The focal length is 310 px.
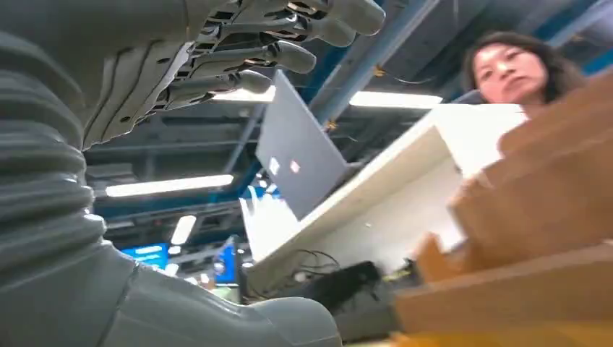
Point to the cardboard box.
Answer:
[528,239]

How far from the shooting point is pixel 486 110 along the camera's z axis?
1.303 feet
